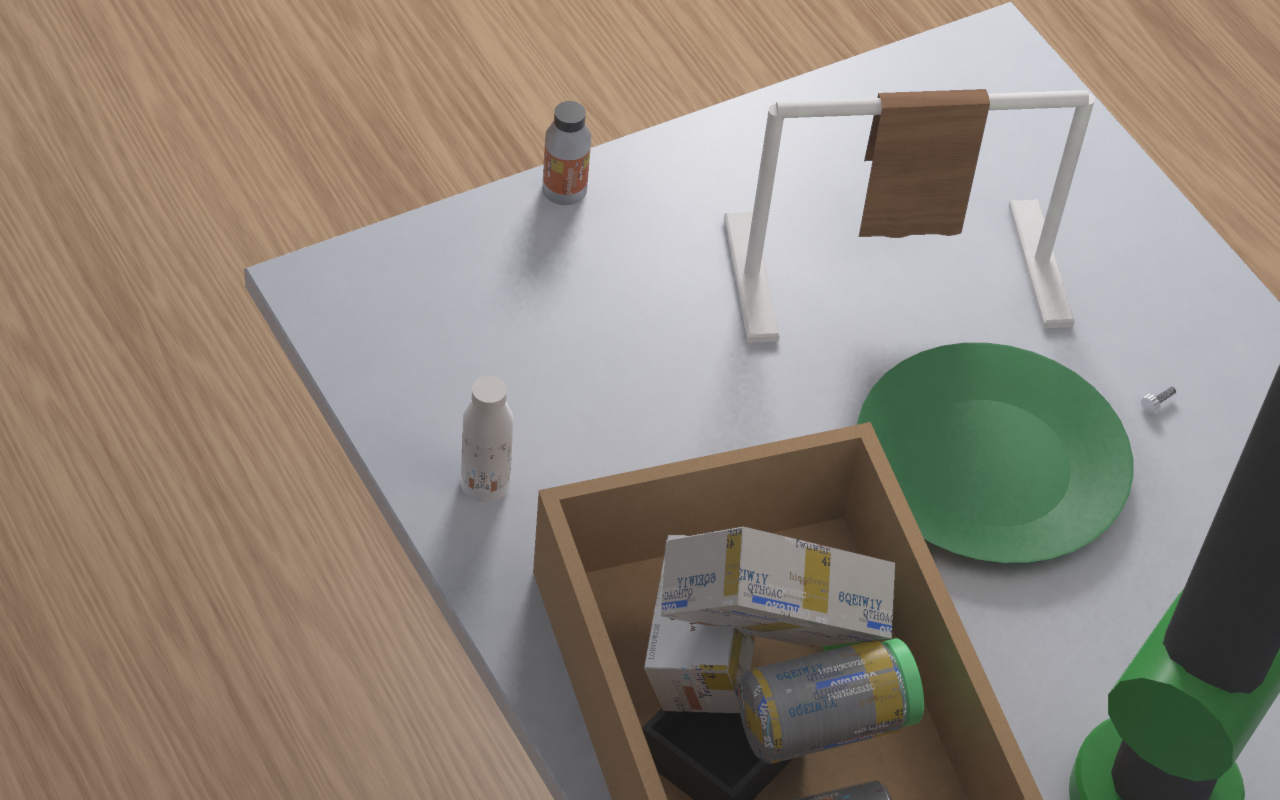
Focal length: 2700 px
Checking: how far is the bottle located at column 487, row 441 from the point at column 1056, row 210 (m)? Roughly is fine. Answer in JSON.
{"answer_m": 0.6}
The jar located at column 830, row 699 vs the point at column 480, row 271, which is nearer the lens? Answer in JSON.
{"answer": "jar located at column 830, row 699"}
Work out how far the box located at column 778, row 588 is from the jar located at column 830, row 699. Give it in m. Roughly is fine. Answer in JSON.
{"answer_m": 0.1}
